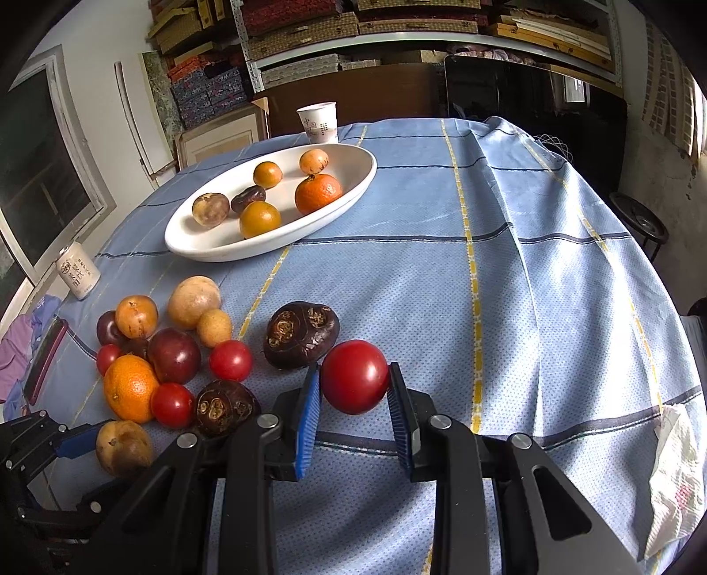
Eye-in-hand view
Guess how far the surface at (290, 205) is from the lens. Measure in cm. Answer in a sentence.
It's roughly 28 cm from the lens.
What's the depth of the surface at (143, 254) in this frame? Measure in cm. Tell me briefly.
About 31 cm.
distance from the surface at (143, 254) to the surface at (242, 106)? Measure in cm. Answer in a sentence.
My estimate is 124 cm.
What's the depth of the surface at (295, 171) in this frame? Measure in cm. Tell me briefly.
Somewhere near 35 cm.
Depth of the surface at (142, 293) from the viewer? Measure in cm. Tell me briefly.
Maybe 24 cm.
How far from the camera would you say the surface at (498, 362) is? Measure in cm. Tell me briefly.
Roughly 13 cm.
